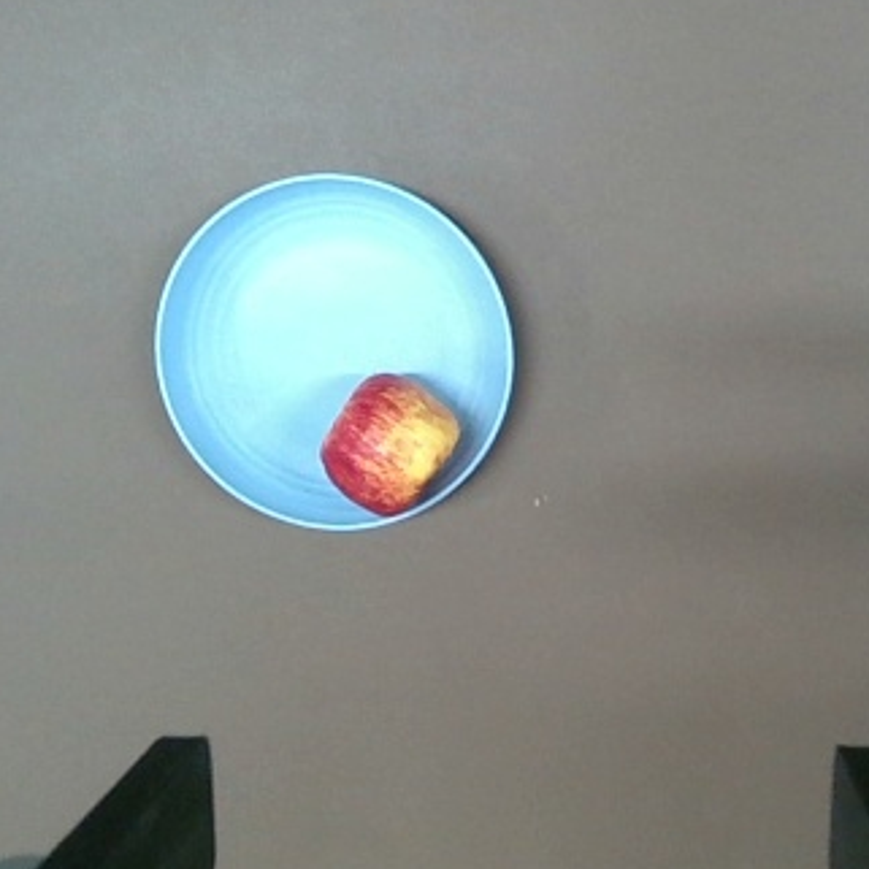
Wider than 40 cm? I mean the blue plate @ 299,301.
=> No.
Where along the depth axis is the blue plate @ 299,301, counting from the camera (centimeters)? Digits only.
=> 59.3
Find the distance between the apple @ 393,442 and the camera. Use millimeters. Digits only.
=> 540
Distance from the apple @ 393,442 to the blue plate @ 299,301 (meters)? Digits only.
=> 0.114
